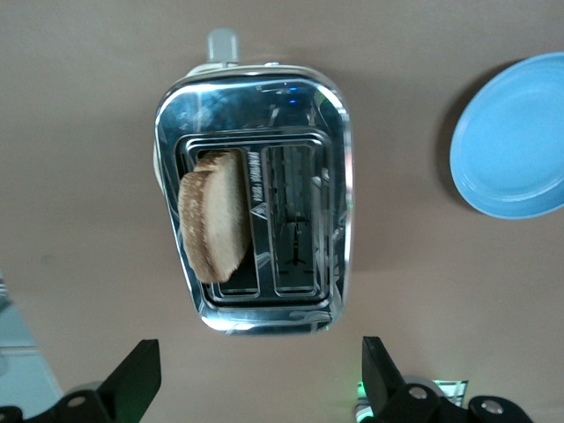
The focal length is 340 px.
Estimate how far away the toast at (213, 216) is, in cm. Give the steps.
Actual span ≈ 10.3 cm
Edge pixels: (206, 154), (222, 282)
Span in pixels = √((222 − 206)² + (282 − 154)²) = 129 px
Distance from the camera = focal length × actual span ÷ span in pixels = 340 × 10.3 ÷ 129 = 27.1 cm
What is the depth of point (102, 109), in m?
0.43
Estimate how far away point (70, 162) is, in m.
0.46
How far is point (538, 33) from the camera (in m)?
0.38
